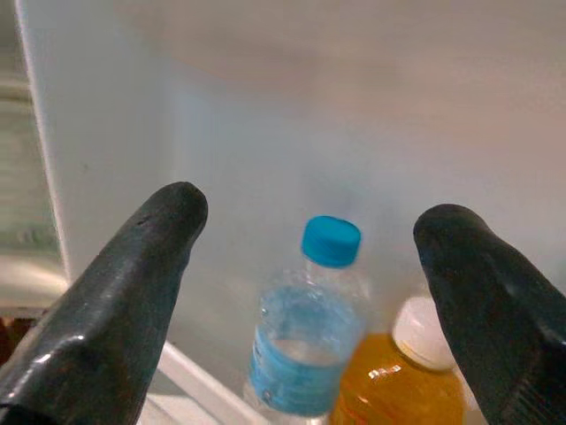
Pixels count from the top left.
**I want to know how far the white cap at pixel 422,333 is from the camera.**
139 mm

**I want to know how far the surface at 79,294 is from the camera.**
59 mm

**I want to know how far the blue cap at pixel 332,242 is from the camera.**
157 mm

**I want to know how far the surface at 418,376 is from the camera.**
143 mm

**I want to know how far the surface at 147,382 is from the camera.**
69 mm

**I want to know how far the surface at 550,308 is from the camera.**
60 mm

